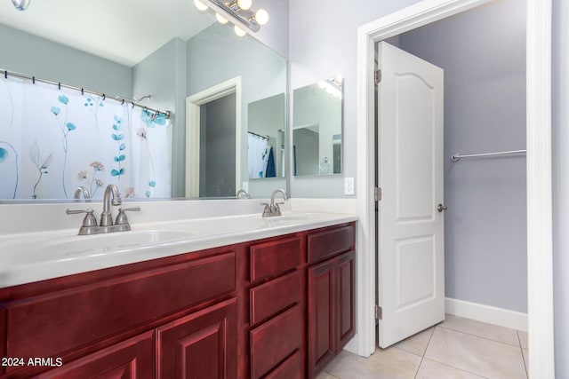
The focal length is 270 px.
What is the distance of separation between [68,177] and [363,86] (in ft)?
5.16

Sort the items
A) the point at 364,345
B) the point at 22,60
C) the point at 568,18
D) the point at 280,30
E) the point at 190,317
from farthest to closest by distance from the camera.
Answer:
the point at 280,30 > the point at 364,345 > the point at 568,18 > the point at 22,60 > the point at 190,317

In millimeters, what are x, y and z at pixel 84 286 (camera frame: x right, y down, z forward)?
(-423, 205, 576)

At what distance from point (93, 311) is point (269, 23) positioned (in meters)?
2.01

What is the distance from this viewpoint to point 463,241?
2236 mm

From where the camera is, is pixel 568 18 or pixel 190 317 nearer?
pixel 190 317

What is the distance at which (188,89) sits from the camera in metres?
1.43

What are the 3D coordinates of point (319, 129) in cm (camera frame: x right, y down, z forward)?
(25, -43, 192)

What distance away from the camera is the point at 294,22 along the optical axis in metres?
2.07

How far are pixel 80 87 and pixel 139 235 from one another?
0.64 metres

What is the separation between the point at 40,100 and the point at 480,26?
2.91 metres

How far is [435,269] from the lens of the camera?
2.02 metres

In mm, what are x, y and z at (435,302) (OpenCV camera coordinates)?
(1115, 835, 2012)

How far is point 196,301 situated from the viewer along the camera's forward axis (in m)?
0.78

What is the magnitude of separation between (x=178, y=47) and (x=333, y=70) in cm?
99

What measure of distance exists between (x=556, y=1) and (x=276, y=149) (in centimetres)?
158

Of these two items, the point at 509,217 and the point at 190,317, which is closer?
the point at 190,317

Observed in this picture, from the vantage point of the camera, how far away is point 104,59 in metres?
1.14

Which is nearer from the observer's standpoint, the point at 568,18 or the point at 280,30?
the point at 568,18

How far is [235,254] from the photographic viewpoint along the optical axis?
909 millimetres

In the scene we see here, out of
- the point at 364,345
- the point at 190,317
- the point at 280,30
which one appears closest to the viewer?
the point at 190,317

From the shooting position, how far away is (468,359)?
162cm

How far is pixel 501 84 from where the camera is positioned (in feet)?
6.79
